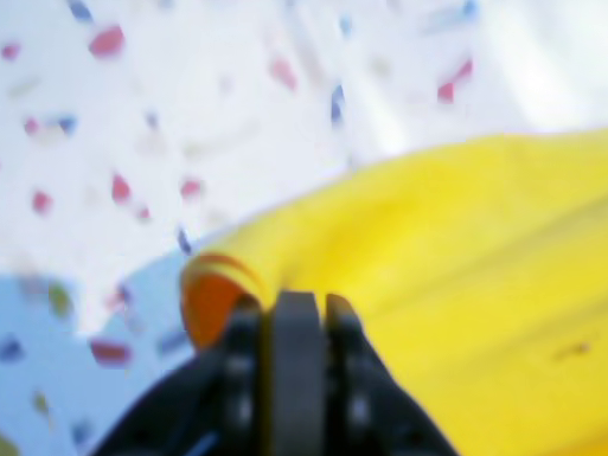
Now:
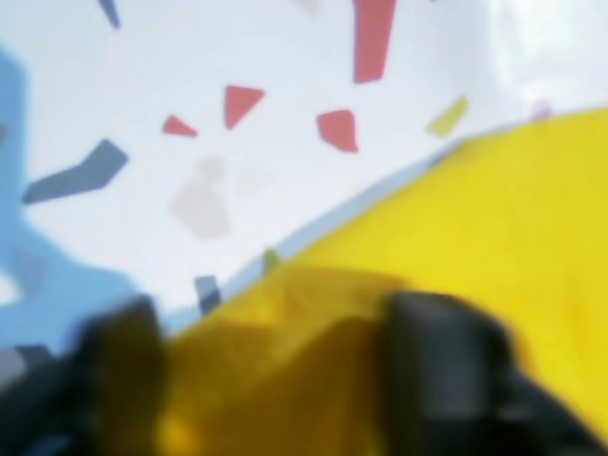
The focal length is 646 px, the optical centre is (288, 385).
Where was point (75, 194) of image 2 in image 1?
[183, 345]
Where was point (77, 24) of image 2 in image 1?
[173, 259]
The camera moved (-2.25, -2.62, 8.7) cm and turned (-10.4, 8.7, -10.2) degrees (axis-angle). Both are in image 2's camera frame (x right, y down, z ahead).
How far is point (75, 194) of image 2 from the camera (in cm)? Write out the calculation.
Same point in image 1: (183, 345)
Lens distortion: small
Corrected for the turn = (183, 345) rotated by (10.4, -8.7, 10.2) degrees = (95, 193)
Parallax in x = 95 - 75 = 20 px
Pixels from centre = 95 - 288 = -193 px
Depth = (focal length * move right - pixels from centre * move ahead) / parallax = (646 * (-2.25) - (-193) * 8.7) / 20 = (-1453.5 - (-1679.1)) / 20 = 225.6 / 20 = 11.3 cm
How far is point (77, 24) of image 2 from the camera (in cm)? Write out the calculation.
Same point in image 1: (173, 259)
Lens distortion: small
Corrected for the turn = (173, 259) rotated by (10.4, -8.7, 10.2) degrees = (96, 94)
Parallax in y = 94 - 24 = 70 px
Pixels from centre = 94 - 385 = -291 px
Depth = (focal length * move down - pixels from centre * move ahead) / parallax = (646 * (-2.62) - (-291) * 8.7) / 70 = (-1692.52 - (-2531.7)) / 70 = 839.18 / 70 = 12.0 cm
